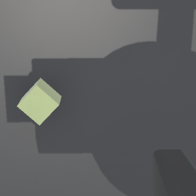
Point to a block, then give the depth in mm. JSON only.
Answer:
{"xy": [39, 101], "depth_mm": 304}

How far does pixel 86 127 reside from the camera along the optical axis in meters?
0.336

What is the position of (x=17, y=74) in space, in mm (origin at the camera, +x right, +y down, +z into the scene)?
(-68, -20, 322)

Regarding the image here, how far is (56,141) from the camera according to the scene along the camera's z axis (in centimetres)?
34.0

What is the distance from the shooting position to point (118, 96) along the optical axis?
1.078 feet

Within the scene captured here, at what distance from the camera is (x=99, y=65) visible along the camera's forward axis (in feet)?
1.050

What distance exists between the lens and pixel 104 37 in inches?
12.35

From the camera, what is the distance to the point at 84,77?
1.060ft

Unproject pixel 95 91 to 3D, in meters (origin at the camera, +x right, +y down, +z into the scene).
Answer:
(-0.002, -0.006, 0.327)

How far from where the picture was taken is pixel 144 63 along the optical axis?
0.320m

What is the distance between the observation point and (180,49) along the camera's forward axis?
0.317 meters
